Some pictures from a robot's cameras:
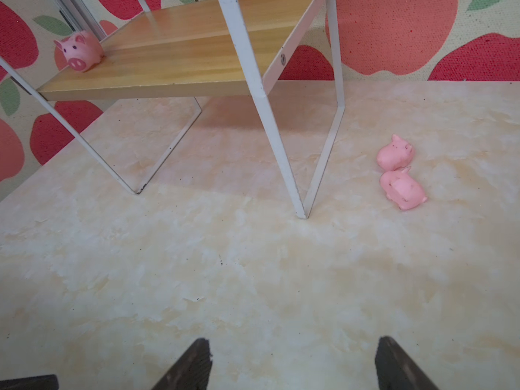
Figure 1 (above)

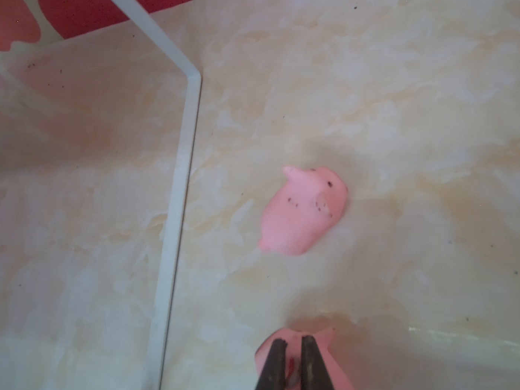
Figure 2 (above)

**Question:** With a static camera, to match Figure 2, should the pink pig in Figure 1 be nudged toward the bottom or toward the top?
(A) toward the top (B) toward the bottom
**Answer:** (B)

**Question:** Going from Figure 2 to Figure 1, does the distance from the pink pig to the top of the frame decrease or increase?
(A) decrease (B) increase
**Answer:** (A)

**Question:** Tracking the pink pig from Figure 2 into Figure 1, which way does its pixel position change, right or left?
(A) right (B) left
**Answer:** (B)

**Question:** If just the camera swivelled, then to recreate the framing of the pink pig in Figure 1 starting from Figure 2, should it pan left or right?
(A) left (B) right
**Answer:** (B)

